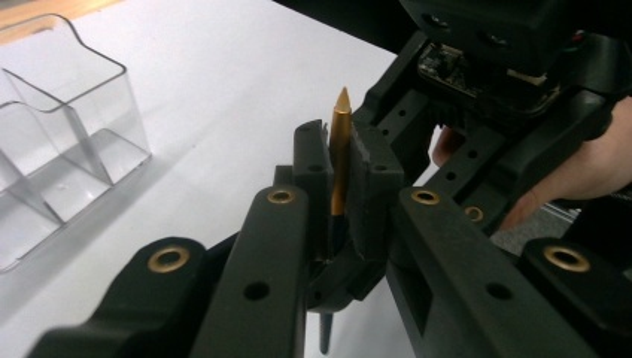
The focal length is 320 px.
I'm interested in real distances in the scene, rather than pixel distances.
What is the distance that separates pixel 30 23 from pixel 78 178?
0.327ft

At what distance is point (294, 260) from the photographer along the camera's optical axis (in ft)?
0.197

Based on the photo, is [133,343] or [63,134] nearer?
[133,343]

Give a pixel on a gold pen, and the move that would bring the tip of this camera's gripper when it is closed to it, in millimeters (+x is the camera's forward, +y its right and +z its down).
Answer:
[340,160], offset (1, 4, -2)

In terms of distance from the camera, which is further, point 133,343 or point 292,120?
point 292,120

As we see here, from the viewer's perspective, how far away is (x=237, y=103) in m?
0.340

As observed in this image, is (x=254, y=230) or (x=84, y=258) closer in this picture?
(x=254, y=230)

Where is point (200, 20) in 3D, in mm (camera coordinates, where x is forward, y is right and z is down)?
(429, -154, -212)

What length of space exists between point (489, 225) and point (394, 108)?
0.199 ft

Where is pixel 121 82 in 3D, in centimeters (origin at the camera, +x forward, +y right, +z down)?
(21.2, -12.9, -6.4)

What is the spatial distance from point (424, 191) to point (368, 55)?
40.5 cm

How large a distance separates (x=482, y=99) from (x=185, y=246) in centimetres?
10.3

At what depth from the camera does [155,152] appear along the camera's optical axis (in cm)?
28.3

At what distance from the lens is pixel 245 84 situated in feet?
1.186

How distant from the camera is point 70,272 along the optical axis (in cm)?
21.0

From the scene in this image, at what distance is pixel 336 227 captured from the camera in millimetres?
119

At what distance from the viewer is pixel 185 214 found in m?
0.251

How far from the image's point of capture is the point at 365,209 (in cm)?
8.7
